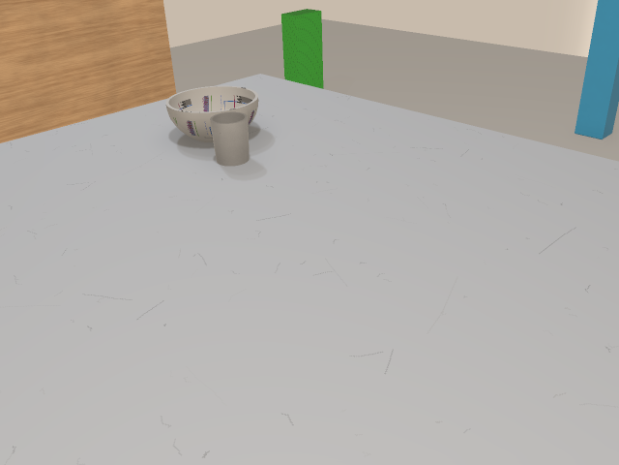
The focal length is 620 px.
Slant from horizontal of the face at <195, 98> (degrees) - 79 deg
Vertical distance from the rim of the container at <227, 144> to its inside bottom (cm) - 4.2 cm
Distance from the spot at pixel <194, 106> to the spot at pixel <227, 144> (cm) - 14.3 cm
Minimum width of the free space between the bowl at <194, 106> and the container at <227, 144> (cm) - 1.5 cm
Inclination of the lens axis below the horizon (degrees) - 29 deg
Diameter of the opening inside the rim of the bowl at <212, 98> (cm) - 9.5 cm
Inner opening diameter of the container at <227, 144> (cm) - 3.2 cm
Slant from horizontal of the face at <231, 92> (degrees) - 82 deg
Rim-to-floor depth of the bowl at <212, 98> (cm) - 4.0 cm
